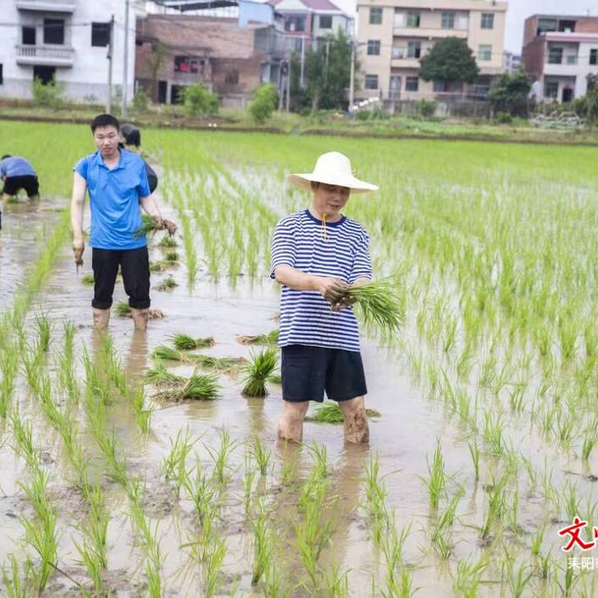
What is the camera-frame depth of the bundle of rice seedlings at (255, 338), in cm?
574.2
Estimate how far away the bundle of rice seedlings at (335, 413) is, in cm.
434.0
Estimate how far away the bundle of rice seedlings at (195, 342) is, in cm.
551.2
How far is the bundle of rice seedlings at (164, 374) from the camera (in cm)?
477.7
